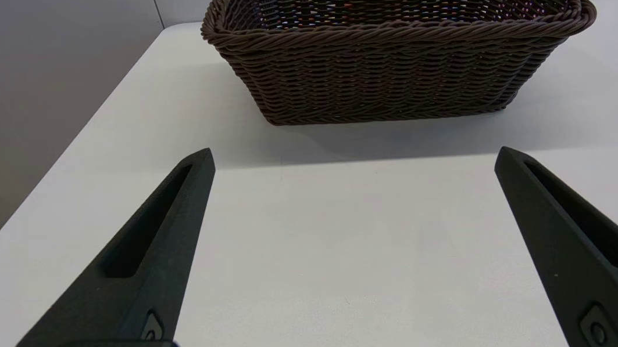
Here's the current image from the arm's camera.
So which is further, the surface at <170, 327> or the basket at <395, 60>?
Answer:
the basket at <395, 60>
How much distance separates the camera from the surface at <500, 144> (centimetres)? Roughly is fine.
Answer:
31 cm
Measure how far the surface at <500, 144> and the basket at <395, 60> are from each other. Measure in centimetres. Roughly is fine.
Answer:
12 cm
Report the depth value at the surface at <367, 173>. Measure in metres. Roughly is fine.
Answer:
0.29 m
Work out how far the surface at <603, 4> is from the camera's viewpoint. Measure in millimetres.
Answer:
522 mm
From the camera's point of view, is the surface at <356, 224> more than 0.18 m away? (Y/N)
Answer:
Y
